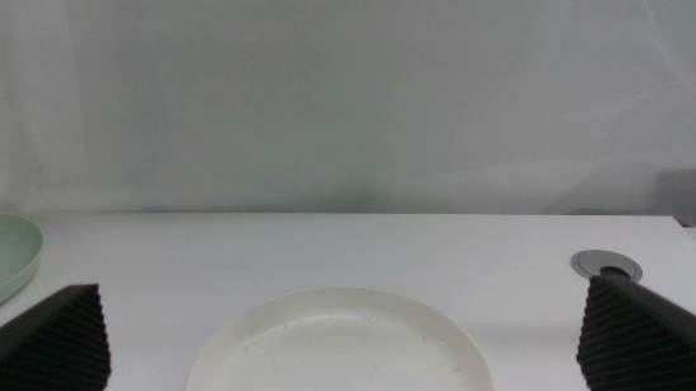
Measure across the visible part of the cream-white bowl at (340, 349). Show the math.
Physical size ~ 17.5 cm
Edge pixels: (209, 342), (473, 342)
Size in pixels = 473 - 209 = 264 px
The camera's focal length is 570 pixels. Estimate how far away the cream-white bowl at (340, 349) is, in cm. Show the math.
Depth = focal length * physical size / size in pixels = 570 * 17.5 / 264 = 37.8 cm
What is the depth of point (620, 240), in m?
0.556
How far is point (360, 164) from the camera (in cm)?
61.3
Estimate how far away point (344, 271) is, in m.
0.500
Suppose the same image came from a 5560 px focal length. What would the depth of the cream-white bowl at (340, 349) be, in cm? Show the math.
Depth = focal length * physical size / size in pixels = 5560 * 17.5 / 264 = 368.6 cm
